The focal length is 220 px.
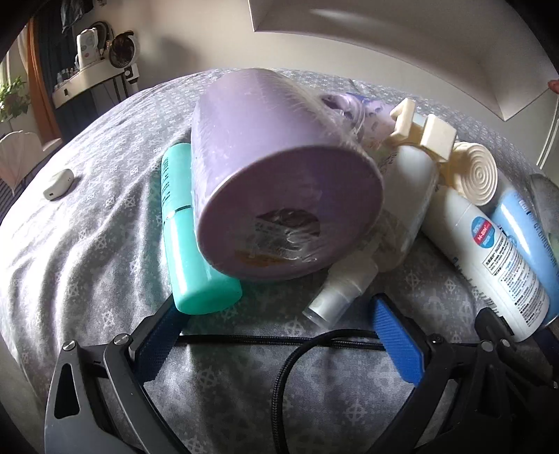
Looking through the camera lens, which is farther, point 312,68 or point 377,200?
point 312,68

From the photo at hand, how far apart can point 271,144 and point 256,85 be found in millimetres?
57

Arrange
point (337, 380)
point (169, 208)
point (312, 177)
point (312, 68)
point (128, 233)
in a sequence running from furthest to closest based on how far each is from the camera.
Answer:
point (312, 68) → point (128, 233) → point (169, 208) → point (337, 380) → point (312, 177)

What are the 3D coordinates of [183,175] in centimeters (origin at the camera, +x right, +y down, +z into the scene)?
(-6.1, -3.9, 13.1)

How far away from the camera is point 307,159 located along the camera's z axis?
0.061 m

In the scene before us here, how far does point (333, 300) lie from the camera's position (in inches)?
3.84

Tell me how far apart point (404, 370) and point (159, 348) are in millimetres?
103

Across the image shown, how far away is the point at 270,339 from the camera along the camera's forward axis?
4.01 inches

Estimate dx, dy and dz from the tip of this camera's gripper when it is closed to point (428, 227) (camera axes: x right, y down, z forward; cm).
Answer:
(11.4, -3.9, 0.2)

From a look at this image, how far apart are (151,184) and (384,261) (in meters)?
0.191

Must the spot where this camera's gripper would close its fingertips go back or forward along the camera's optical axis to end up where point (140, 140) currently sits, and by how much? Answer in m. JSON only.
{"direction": "forward", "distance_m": 0.100}

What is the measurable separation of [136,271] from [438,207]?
0.214 meters

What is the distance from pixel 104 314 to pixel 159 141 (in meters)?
0.211

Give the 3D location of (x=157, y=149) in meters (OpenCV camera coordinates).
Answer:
(-0.137, -0.098, 0.210)

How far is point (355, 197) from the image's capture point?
7.5cm

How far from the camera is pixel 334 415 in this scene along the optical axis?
2.95 inches

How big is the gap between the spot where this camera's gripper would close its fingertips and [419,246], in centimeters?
11.2

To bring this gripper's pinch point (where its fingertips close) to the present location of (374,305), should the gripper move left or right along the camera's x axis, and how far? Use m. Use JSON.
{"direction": "right", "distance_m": 0.053}

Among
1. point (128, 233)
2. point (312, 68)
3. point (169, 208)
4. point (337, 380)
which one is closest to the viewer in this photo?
point (337, 380)

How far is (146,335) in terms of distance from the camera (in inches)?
2.73

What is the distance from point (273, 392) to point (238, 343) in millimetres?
31

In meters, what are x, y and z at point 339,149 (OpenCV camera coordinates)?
(0.019, -0.026, 0.061)

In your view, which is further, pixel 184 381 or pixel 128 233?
pixel 128 233

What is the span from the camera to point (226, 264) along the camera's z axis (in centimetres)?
8.6

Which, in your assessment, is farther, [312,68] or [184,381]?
[312,68]

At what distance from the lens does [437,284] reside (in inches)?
4.60

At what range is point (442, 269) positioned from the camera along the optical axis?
0.124 meters
